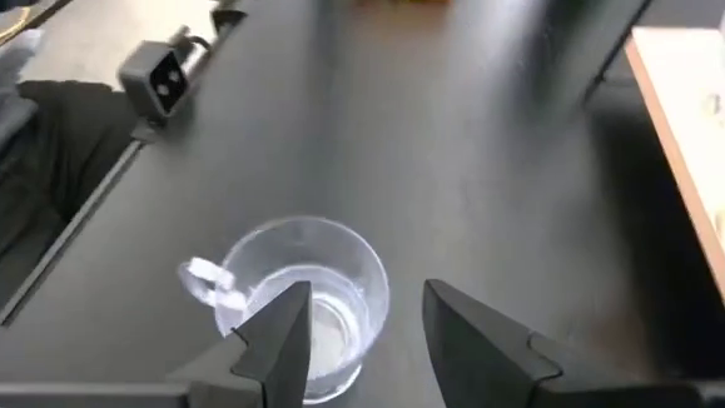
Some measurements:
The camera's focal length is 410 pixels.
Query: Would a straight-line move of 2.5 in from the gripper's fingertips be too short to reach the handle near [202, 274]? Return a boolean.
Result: True
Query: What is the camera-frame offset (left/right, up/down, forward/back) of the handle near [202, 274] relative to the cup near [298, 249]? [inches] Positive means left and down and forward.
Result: 1.6, 0.4, -0.6
